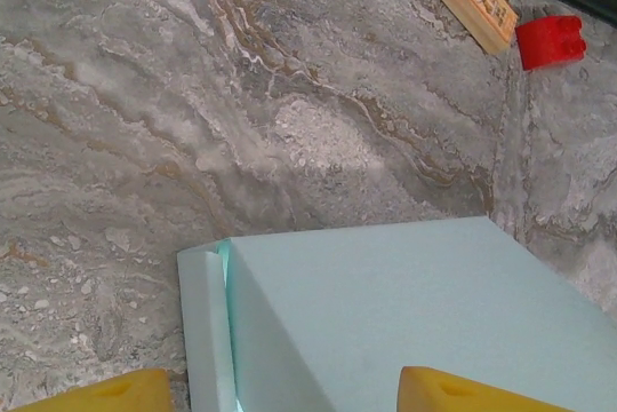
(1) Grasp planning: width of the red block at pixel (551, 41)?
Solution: Approximately 3.4 cm.
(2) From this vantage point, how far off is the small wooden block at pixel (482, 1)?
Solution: Approximately 27.8 cm.
